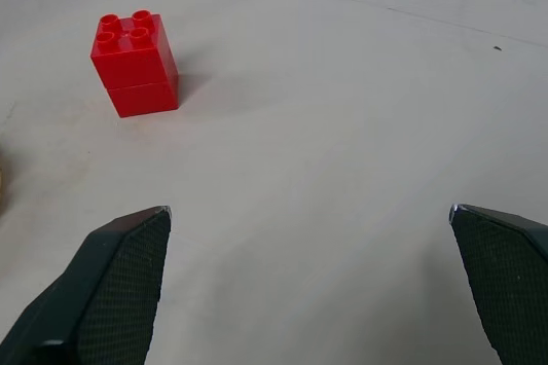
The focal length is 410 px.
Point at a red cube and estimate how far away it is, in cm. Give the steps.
Position in the image: (135, 63)
Opposite edges: (118, 16), (149, 113)
Size in the image = sqrt((149 - 118)^2 + (113 - 16)^2) = 102 px
Actual size ≈ 4.7 cm
Depth = focal length * actual size / size in the image = 410 * 4.7 / 102 = 18.9 cm
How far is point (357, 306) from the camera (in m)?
0.12
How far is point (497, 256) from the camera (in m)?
0.08
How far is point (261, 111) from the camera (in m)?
0.19
